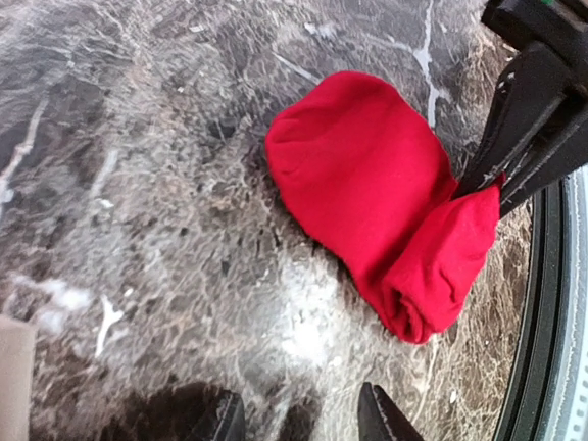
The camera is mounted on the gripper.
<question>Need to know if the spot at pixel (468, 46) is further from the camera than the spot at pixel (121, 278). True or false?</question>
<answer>True</answer>
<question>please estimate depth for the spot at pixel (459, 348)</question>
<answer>13.8 cm</answer>
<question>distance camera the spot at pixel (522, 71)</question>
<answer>10.2 cm</answer>
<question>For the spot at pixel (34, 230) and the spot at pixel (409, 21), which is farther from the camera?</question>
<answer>The spot at pixel (409, 21)</answer>
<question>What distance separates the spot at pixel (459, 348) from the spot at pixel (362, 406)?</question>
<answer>7.6 cm</answer>
